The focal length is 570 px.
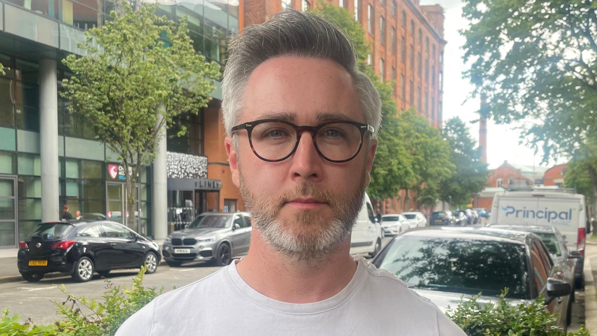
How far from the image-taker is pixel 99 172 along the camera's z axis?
2317 cm

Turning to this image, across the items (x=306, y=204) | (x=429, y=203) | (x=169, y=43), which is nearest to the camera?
(x=306, y=204)

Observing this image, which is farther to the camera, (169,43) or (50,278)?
(169,43)

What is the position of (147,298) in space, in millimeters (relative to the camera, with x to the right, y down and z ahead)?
(-941, 809, 3549)

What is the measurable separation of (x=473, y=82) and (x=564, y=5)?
10.6 feet

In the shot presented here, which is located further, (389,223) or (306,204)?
(389,223)

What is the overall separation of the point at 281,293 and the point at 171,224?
89.8 feet

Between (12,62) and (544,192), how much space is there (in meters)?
17.6

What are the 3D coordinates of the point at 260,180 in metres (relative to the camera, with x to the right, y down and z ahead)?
(-0.10, 0.03, 1.42)

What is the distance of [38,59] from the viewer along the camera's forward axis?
20.0m

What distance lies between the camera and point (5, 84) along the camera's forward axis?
1966cm

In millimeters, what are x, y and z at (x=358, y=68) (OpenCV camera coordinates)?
(173, -288, 1644)

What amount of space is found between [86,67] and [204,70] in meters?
3.65

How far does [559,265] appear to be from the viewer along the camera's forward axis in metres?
7.85

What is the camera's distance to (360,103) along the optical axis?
155 centimetres

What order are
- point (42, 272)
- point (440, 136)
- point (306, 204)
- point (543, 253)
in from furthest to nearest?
point (440, 136) > point (42, 272) > point (543, 253) > point (306, 204)

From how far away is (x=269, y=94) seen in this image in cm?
145

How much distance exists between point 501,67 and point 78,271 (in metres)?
11.2

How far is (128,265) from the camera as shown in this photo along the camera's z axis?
46.0 feet

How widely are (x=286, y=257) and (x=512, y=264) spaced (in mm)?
4526

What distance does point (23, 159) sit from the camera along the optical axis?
1994 centimetres

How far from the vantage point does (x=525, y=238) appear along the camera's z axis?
5.90 meters

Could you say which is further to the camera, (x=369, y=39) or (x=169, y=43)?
(x=369, y=39)
